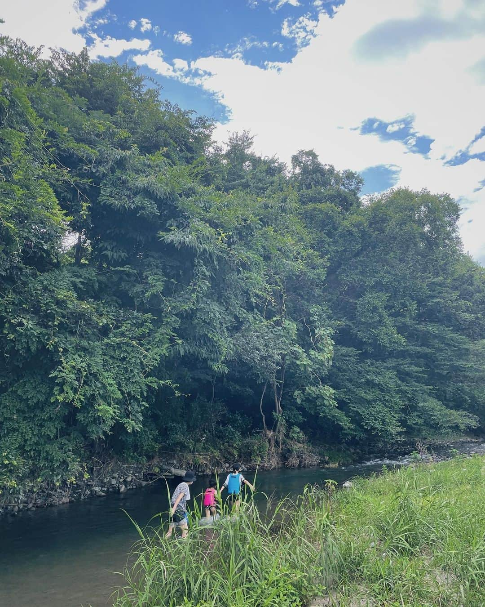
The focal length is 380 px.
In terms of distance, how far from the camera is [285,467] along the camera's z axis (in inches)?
606

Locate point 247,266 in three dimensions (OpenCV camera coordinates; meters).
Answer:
(0.19, -1.37, 14.13)

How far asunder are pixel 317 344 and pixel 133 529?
10544 millimetres

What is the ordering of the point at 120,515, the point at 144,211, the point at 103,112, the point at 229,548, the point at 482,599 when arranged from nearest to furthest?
1. the point at 482,599
2. the point at 229,548
3. the point at 120,515
4. the point at 144,211
5. the point at 103,112

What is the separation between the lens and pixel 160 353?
1081 centimetres

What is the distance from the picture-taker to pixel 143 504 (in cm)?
1036

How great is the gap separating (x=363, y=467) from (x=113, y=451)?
938cm

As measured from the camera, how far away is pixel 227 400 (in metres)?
17.8

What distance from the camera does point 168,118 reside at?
1477cm

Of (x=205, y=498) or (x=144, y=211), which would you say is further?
(x=144, y=211)

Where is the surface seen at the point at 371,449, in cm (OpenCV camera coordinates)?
(608, 691, 1806)

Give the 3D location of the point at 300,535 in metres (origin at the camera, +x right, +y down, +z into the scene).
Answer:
(0.65, 2.62, 4.33)

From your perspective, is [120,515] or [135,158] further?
[135,158]

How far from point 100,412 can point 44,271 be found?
4174 mm

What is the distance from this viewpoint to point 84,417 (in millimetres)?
9617

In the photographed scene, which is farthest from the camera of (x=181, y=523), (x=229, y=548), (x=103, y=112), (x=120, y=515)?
(x=103, y=112)

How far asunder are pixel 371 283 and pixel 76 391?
47.8 ft

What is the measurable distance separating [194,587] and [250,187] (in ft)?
60.3

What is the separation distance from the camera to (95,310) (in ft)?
34.5

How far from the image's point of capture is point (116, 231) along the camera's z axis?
12094 millimetres

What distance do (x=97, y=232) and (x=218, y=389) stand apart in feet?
28.5

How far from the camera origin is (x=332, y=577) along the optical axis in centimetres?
393

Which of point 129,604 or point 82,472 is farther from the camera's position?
point 82,472
